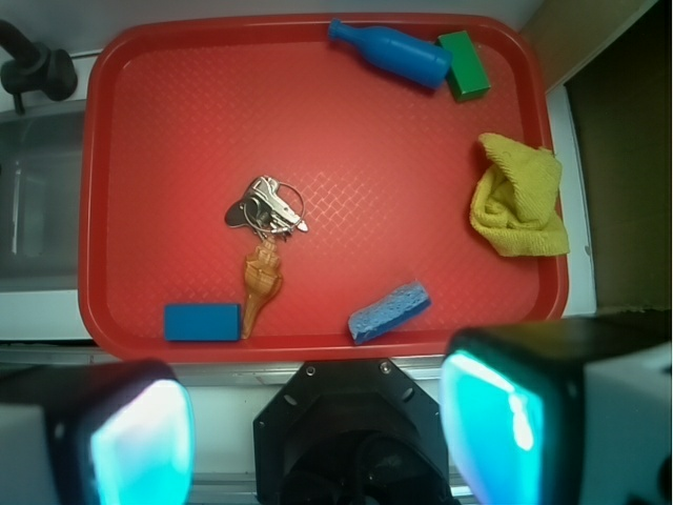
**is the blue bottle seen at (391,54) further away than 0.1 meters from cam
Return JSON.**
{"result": true}

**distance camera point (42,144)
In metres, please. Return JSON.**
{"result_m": 0.320}

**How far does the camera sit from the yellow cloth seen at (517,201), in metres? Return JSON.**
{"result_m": 0.282}

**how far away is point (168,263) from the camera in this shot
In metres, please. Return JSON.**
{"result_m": 0.302}

